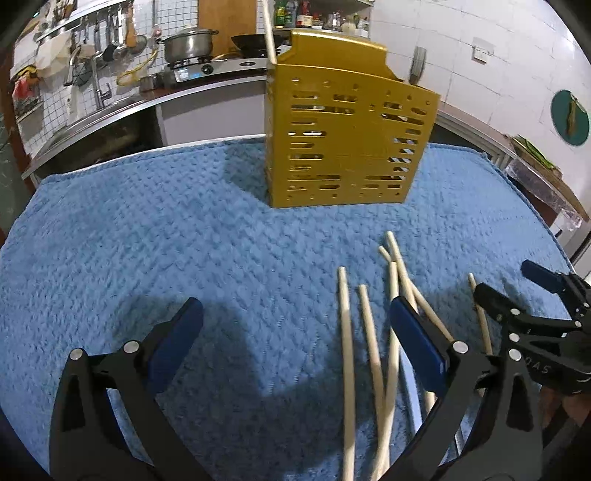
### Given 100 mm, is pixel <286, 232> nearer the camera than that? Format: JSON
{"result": false}

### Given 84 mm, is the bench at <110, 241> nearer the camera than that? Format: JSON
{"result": false}

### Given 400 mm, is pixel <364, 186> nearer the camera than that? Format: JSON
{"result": true}

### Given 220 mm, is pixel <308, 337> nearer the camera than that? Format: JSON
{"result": true}

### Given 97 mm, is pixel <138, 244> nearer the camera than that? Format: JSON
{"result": false}

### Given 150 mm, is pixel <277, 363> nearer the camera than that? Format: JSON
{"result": true}

